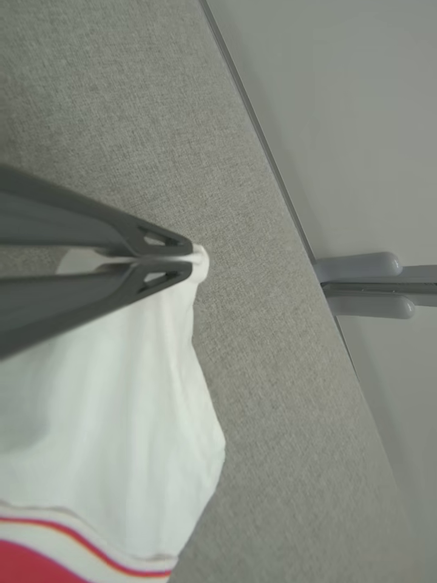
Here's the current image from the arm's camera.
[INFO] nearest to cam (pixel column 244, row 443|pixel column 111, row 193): pixel column 111, row 193
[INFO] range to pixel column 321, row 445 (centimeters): 21.4
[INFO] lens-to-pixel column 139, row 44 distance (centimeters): 14.4
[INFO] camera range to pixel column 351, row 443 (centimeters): 23.4
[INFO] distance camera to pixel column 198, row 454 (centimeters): 16.2
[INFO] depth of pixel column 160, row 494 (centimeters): 15.1
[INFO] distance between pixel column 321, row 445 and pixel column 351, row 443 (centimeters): 3.6
